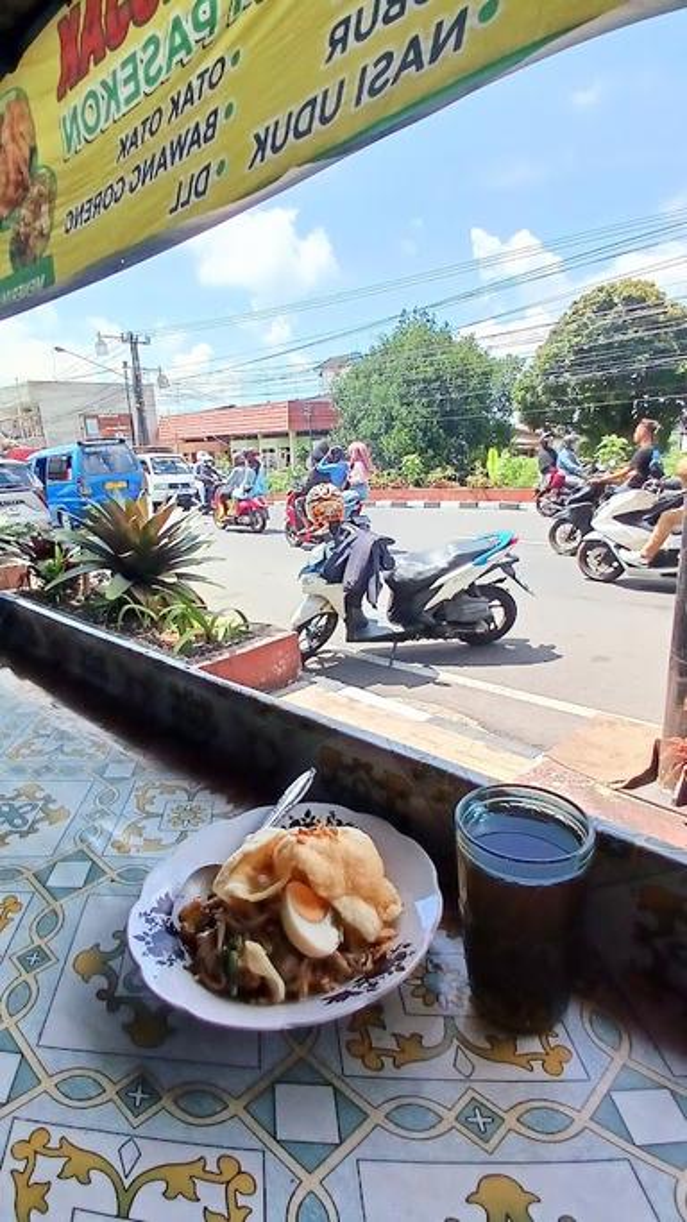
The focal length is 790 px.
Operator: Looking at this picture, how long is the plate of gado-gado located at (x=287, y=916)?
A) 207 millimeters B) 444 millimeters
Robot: A)
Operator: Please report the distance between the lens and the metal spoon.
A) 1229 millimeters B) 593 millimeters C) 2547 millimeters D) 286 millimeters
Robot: B)
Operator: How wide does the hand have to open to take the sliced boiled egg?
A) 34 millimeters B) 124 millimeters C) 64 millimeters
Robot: A)
